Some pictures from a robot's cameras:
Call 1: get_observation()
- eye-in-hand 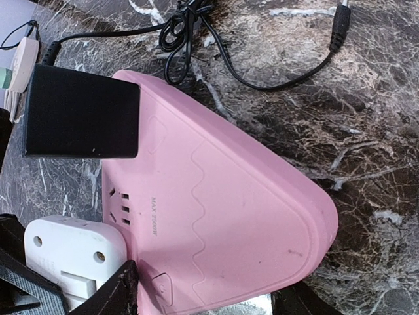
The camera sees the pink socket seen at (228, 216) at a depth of 66 mm.
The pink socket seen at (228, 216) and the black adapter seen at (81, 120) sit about 65 mm from each other.
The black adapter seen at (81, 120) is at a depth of 79 mm.
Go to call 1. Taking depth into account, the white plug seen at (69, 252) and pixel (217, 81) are 117 mm apart.
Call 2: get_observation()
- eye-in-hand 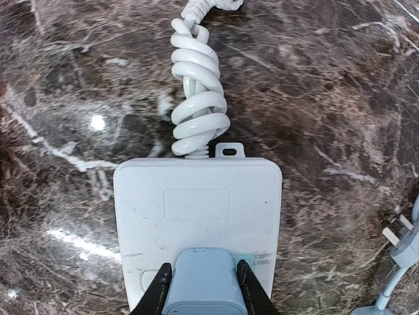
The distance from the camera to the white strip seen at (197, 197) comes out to 96 mm.
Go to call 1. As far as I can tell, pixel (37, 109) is 67 mm from the camera.
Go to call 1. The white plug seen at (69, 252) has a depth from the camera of 84 mm.
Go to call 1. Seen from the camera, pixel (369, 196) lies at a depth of 82 mm.
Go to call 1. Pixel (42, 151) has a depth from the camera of 68 mm.
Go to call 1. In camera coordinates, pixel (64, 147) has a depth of 74 mm.
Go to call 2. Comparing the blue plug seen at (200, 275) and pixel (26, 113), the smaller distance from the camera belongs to the blue plug seen at (200, 275).
